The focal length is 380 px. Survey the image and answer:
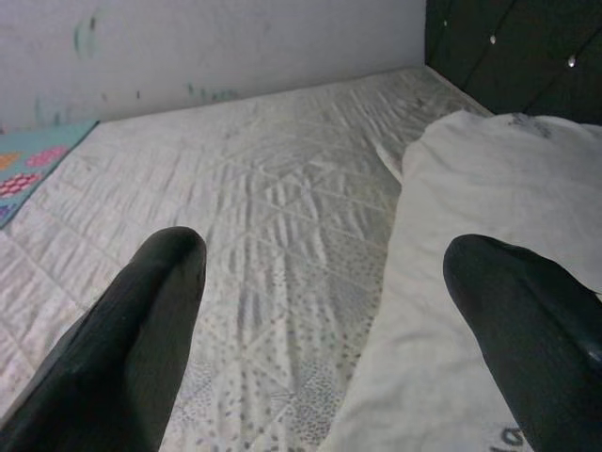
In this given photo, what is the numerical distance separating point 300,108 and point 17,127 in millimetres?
1003

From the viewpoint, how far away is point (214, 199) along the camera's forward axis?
2.699 feet

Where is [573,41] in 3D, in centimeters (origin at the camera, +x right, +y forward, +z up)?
(47.5, 67.3, 32.6)

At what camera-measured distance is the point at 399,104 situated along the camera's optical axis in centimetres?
106.8

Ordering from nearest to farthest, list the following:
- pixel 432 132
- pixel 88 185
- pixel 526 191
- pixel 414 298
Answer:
1. pixel 414 298
2. pixel 526 191
3. pixel 432 132
4. pixel 88 185

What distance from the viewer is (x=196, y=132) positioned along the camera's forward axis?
1129 millimetres

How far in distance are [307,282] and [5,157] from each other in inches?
44.35

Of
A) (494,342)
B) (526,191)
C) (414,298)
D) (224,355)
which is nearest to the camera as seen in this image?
(494,342)

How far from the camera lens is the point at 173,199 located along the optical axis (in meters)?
0.845

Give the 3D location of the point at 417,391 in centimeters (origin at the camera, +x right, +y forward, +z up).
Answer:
(10.2, 34.4, -14.9)

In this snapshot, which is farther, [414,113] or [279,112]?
[279,112]

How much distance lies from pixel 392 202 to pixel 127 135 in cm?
88.8

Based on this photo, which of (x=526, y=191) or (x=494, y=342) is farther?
(x=526, y=191)

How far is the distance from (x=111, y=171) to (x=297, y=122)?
516 mm

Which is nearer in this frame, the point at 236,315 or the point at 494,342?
the point at 494,342

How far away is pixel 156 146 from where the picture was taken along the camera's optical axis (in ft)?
3.564

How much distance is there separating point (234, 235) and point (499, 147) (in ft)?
1.519

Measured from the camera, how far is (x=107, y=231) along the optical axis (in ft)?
2.574

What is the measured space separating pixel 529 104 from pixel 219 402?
0.829 m

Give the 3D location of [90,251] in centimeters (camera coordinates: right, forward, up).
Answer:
(-41.4, 73.8, -5.0)

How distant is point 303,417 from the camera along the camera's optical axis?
1.425 feet

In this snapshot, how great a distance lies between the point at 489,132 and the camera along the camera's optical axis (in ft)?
1.962

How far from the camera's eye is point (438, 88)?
3.652 feet
